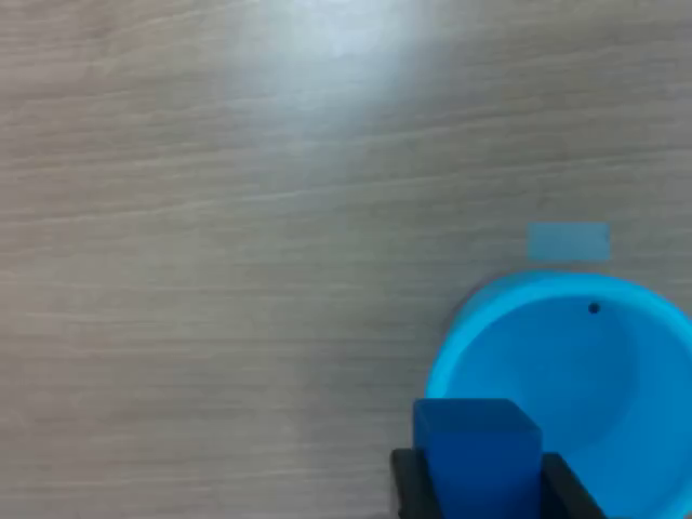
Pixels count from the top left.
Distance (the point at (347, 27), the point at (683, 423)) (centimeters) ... 20.6
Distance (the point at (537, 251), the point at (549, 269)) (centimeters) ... 1.0
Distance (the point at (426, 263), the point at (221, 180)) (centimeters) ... 10.2
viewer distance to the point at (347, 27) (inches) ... 11.4
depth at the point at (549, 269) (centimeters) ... 29.3
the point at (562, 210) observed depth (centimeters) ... 28.9
